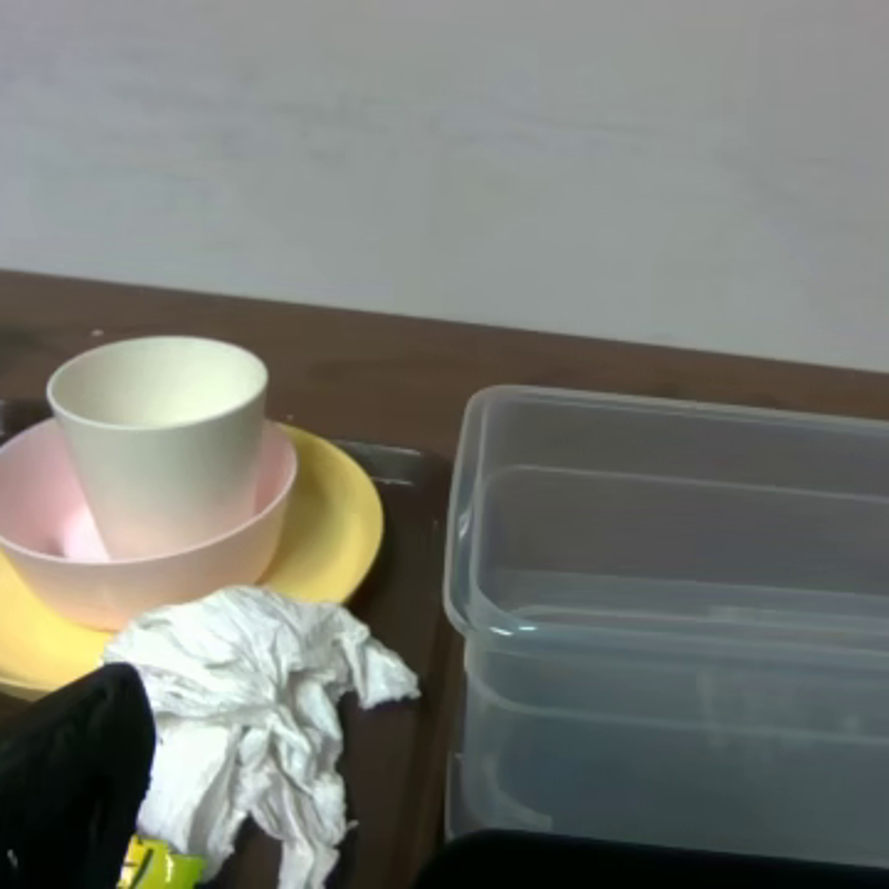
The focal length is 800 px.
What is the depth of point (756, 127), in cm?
53.8
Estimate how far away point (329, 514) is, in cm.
37.9
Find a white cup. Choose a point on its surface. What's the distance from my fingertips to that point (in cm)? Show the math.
Where the fingertips would meet: at (529, 735), depth ≈ 9.5 cm
White cup: at (156, 398), depth ≈ 31.6 cm
Forward = object depth − fingertip depth = 31.6 − 9.5 = 22.1 cm
Right of the fingertips ≈ -14.8 cm
Down from the fingertips ≈ -5.1 cm
Total distance = √(forward² + right² + down²) = √(22.1² + (-14.8)² + (-5.1)²) = 27.1 cm
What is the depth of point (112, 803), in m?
0.089
